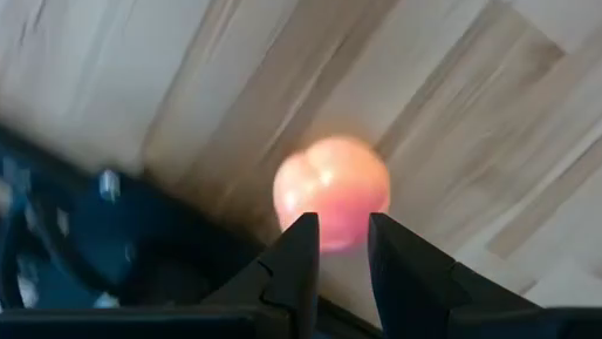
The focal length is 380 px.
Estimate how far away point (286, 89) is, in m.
0.179
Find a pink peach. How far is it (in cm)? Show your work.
Position in the image: (330, 190)
Edges: (317, 141), (348, 247)
Size in the image = √((348 − 317)² + (247 − 141)²) = 110 px
Physical size ≈ 4.9 cm
Distance from the camera = focal length × physical size / size in the image = 380 × 4.9 / 110 = 16.9 cm
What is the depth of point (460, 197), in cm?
20.0
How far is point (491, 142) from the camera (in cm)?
18.8
